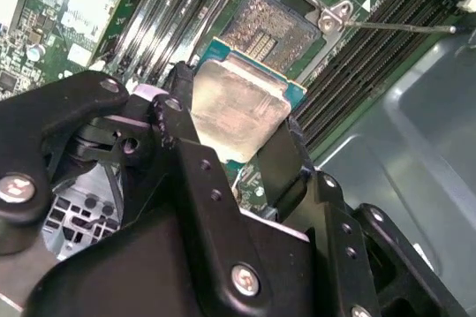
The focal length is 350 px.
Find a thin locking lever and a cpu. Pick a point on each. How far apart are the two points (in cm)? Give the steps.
Thin locking lever: pixel (396, 26), depth ≈ 20.7 cm
Cpu: pixel (238, 105), depth ≈ 14.4 cm
Difference in the image plane ≈ 11.2 cm
Depth difference = 20.7 - 14.4 = 6.3 cm
Total distance = √(difference in the image plane² + depth difference²) = √(11.2² + 6.3²) = 12.9 cm
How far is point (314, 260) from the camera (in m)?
0.09
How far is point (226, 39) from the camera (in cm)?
21.6
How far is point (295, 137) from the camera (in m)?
0.14
